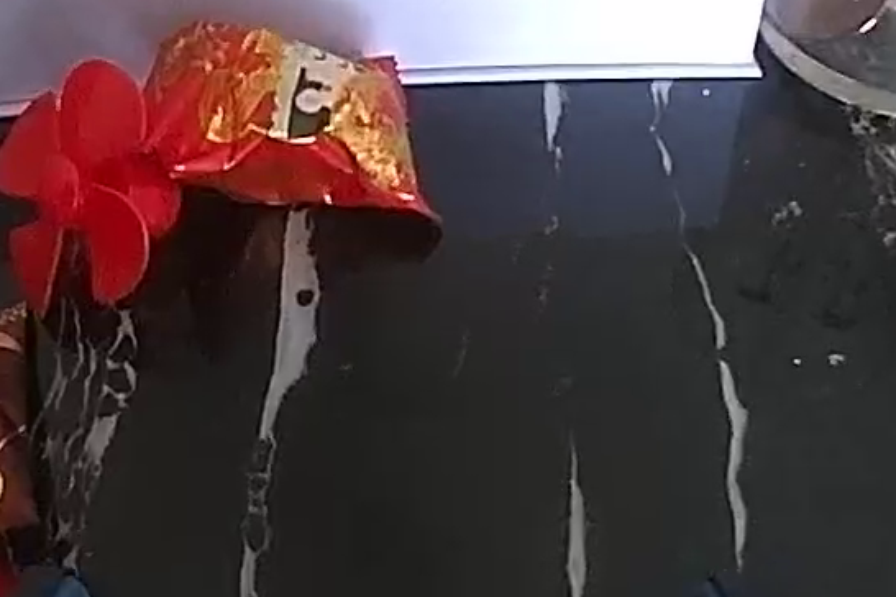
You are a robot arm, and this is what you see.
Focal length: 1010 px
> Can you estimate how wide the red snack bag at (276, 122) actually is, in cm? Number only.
3.4
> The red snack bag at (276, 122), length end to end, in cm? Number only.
5.5
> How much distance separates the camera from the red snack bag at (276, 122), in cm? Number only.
20.3
